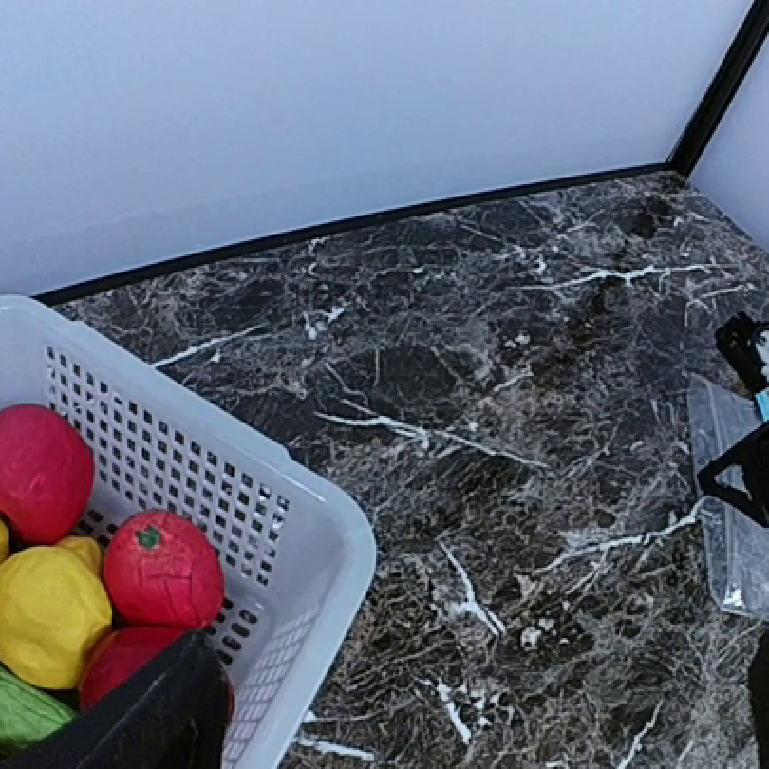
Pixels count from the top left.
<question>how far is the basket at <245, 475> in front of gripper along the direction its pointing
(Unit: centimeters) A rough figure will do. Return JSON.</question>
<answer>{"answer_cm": 18}</answer>
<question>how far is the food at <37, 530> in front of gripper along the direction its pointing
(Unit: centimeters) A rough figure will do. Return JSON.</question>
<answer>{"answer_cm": 14}</answer>
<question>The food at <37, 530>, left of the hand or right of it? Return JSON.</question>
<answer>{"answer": "left"}</answer>
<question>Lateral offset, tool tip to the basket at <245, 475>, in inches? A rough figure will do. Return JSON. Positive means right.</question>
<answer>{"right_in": -5}</answer>
